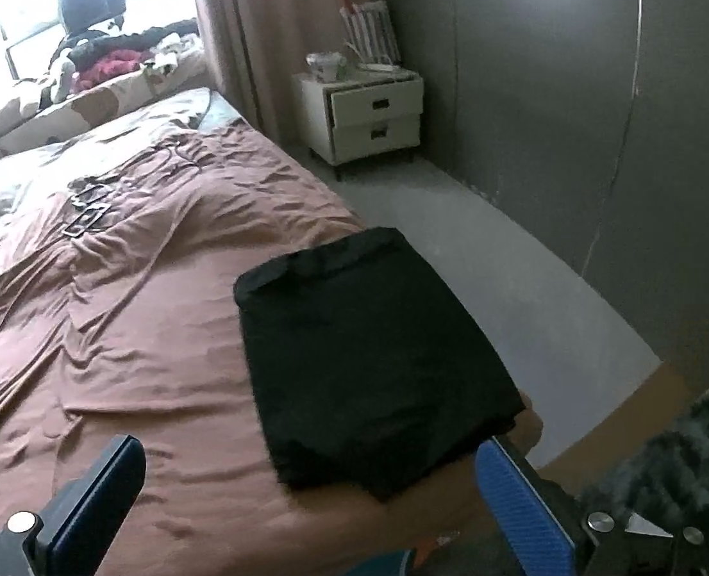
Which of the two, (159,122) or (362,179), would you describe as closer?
(159,122)

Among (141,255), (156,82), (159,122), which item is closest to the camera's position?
(141,255)

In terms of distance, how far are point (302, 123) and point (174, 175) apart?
3.423 feet

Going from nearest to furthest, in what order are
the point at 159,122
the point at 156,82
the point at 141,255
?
the point at 141,255 < the point at 159,122 < the point at 156,82

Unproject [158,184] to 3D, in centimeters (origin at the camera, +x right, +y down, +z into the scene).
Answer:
(-38.2, -21.5, 71.7)

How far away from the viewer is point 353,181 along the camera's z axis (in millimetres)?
1664

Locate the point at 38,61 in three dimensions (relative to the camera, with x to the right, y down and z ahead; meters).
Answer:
(-1.667, -1.335, 1.455)

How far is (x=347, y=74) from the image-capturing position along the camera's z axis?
1.543 meters

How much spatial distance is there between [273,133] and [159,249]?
123.3cm

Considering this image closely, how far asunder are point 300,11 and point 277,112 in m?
0.476

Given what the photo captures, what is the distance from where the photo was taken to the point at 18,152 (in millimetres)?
1158

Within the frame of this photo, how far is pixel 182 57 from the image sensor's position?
145.6cm

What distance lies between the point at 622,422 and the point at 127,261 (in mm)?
1035

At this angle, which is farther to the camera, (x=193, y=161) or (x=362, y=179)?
(x=362, y=179)

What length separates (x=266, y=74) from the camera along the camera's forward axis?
148.8 centimetres

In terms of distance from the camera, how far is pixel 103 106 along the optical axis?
4.397ft

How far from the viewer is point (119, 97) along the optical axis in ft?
4.504

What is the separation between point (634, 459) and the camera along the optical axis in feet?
2.129

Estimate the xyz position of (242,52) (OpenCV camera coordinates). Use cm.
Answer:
(-42.3, -98.1, 141.1)

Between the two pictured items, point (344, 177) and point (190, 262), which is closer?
point (190, 262)

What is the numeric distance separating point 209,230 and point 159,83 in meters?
1.305

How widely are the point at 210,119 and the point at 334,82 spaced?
0.593 meters

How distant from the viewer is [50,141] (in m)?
1.241
